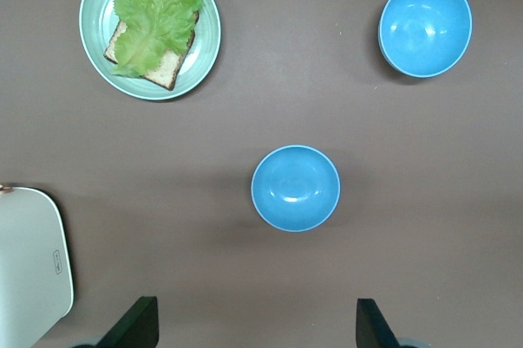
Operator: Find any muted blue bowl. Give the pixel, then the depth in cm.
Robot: [296, 188], 54 centimeters
